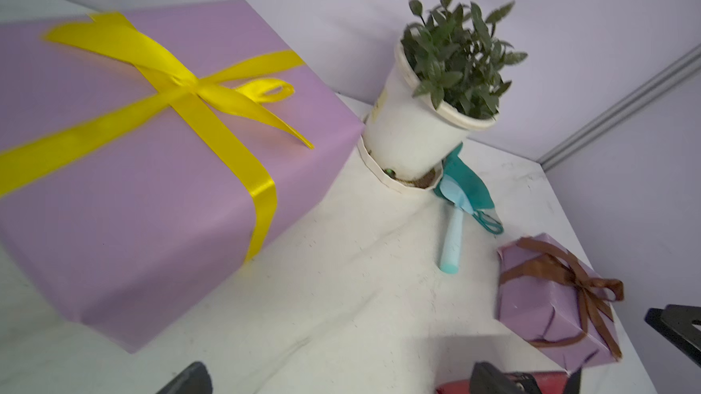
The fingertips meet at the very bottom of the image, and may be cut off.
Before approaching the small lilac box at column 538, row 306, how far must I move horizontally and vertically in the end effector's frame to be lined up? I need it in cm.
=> Right: 25.4 centimetres, down: 15.9 centimetres.
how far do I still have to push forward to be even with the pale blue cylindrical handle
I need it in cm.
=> 28.6 centimetres.
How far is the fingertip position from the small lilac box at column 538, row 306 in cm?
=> 36.3 centimetres.
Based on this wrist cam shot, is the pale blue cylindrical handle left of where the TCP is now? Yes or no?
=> No.
